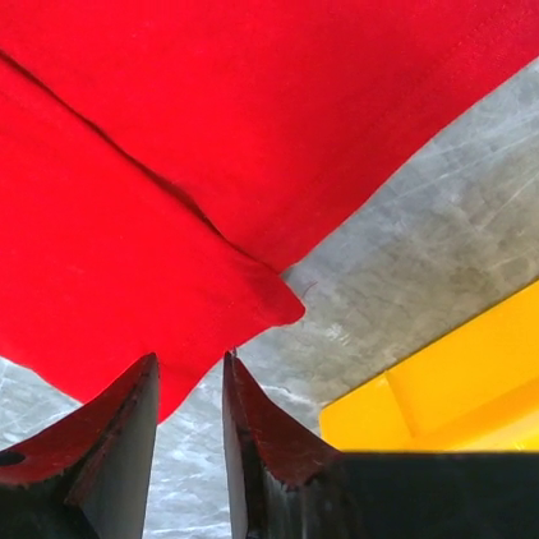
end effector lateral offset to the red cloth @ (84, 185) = Left by 3.9cm
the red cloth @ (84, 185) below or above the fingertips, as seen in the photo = Above
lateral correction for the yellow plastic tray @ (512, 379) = Right by 12.3cm
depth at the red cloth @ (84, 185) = 18.0cm
